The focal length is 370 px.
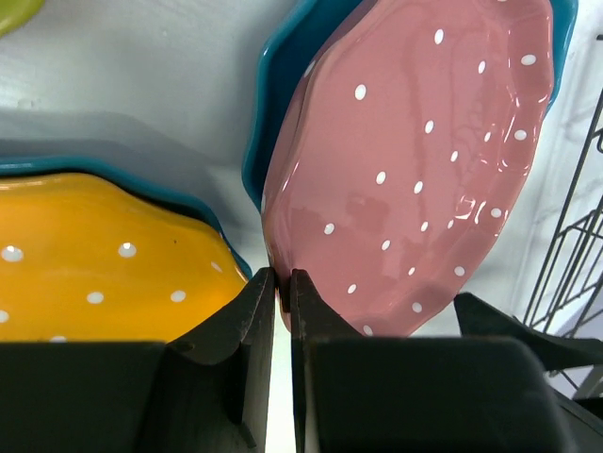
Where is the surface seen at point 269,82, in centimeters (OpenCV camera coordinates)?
(-1.2, -6.6, 16.1)

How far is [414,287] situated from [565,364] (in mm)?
144

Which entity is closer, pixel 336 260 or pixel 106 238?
pixel 106 238

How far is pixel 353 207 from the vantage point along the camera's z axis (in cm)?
17.1

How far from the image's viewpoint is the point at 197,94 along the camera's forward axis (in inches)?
6.04

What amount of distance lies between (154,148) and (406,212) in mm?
128

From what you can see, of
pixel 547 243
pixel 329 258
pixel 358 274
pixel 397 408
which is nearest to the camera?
pixel 397 408

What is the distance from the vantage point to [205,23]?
0.457ft

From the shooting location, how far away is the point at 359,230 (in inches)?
7.12

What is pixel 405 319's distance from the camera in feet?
0.738

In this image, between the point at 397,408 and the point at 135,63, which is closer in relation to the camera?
the point at 397,408

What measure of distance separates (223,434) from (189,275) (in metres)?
0.117

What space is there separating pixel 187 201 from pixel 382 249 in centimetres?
10.5

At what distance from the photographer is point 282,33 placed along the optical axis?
0.500 ft

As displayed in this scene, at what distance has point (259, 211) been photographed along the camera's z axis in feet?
0.651

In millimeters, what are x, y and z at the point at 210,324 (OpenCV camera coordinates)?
(-21, 22, 88)

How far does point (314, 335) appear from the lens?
0.263 ft
